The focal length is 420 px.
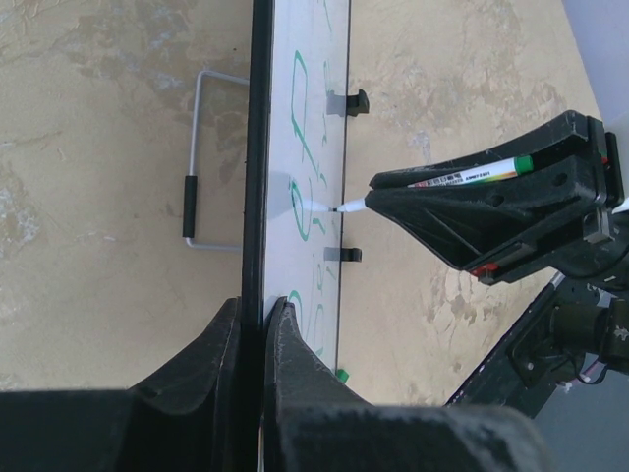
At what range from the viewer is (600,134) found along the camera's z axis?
0.23 metres

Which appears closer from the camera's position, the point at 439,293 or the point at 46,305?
the point at 46,305

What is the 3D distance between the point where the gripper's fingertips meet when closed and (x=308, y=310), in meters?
0.06

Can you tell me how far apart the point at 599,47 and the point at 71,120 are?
2.339ft

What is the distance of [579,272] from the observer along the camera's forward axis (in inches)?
10.26

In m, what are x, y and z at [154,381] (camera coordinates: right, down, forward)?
(-0.031, 0.028, 0.078)

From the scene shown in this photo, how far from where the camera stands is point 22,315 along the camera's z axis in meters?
0.29

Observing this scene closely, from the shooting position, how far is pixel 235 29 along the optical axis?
0.38 metres

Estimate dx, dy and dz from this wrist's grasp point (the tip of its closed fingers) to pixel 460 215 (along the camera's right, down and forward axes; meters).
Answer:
(0.107, -0.038, 0.114)

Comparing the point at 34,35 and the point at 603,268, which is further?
the point at 34,35

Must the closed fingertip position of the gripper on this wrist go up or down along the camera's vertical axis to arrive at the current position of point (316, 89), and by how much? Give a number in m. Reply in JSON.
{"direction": "up", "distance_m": 0.100}

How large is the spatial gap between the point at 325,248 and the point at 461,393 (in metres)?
0.36

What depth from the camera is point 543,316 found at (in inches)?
23.27

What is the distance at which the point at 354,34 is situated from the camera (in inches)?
17.45

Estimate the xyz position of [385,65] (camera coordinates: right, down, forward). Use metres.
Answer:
(0.076, -0.184, 0.465)

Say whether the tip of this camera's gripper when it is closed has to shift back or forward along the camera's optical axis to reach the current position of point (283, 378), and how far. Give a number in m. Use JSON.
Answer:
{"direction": "back", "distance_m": 0.065}

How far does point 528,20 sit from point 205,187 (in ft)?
1.66

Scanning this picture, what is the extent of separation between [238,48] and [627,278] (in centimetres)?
33.9

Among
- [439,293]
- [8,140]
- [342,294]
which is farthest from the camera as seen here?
[439,293]

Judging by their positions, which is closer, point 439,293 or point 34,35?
point 34,35

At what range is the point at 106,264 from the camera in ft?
1.06

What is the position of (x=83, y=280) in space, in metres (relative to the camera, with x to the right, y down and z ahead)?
(-0.181, 0.035, 0.314)

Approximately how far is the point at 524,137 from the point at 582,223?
2.29 inches

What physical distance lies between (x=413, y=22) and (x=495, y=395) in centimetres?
46.3

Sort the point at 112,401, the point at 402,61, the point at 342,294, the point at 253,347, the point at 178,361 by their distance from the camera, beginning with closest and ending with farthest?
1. the point at 112,401
2. the point at 178,361
3. the point at 253,347
4. the point at 342,294
5. the point at 402,61

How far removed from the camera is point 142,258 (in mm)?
337

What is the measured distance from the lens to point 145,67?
0.34m
